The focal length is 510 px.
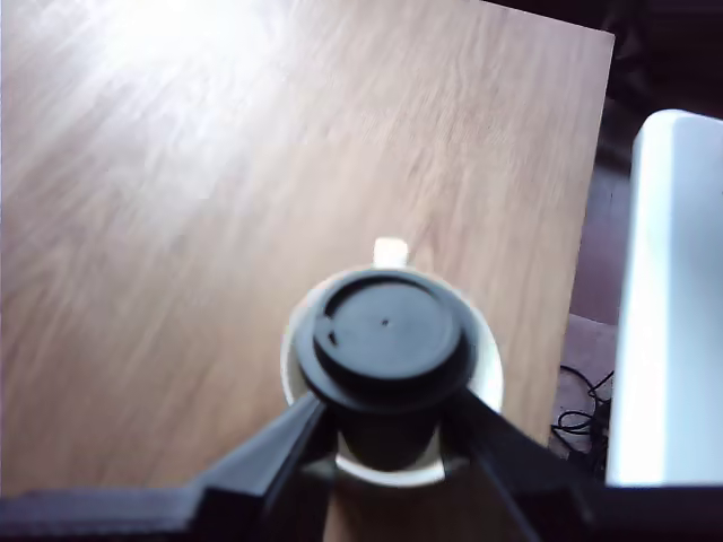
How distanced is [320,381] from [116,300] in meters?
0.23

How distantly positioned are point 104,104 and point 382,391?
35.4 centimetres

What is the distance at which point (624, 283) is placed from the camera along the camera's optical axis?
0.33 m

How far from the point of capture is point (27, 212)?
1.022ft

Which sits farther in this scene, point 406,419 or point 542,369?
point 542,369

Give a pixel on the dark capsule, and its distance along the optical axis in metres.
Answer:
(385, 337), 0.095 metres

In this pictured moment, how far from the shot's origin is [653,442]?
0.858ft

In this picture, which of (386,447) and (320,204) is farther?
(320,204)

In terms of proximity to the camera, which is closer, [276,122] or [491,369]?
[491,369]

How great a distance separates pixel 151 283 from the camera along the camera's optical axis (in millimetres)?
292

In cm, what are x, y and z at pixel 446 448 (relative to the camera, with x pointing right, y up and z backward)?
(1.9, -4.0, -11.5)

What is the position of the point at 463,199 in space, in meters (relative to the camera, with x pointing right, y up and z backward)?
(0.068, 0.047, -0.335)

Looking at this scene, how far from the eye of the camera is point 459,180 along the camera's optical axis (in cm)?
34.4

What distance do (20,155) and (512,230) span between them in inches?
12.59

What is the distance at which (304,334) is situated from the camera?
102 mm

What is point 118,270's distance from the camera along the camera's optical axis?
0.29 metres

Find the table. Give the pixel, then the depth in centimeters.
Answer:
[170,225], 31.2 centimeters

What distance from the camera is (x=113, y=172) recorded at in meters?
0.33

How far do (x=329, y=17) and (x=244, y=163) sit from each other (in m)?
0.17
